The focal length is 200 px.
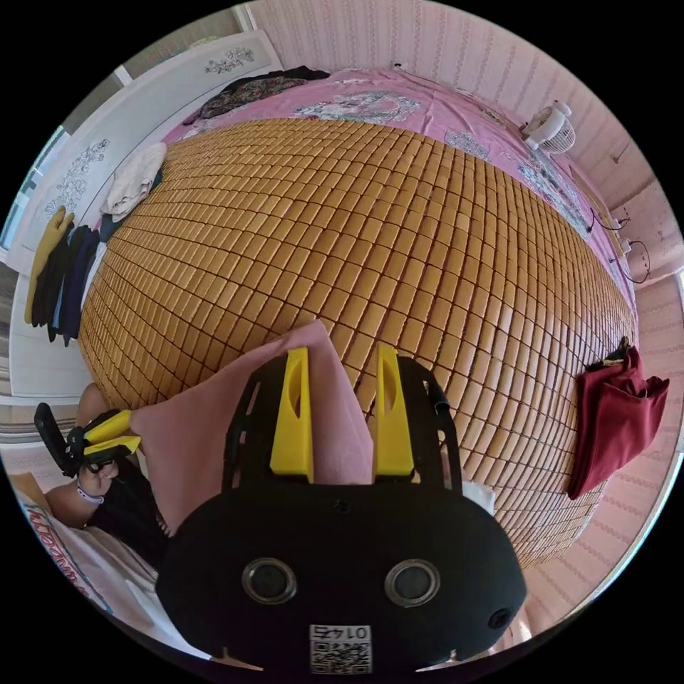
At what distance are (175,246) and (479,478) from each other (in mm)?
581

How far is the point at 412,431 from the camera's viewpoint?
0.070 m

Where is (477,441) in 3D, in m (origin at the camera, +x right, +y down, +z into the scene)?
(0.163, 0.112, 0.196)

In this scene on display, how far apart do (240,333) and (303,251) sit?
0.417 ft

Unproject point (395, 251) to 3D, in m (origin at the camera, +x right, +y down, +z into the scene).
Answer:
(0.064, -0.121, 0.226)

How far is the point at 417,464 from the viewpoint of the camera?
59 millimetres

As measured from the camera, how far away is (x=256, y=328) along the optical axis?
0.724 ft

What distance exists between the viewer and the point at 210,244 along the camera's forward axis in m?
0.240

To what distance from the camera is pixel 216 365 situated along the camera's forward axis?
0.217 metres

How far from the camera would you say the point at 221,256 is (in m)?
0.236

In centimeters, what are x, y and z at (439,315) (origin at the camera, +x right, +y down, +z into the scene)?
(11.2, -3.9, 21.5)

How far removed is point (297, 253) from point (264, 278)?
2.06 inches

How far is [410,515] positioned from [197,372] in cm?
27.1

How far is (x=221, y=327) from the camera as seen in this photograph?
8.74 inches

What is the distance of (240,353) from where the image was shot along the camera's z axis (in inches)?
8.56

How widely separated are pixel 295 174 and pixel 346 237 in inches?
6.69

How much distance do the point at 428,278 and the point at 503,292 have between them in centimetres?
11.5

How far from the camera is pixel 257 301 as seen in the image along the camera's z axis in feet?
0.740
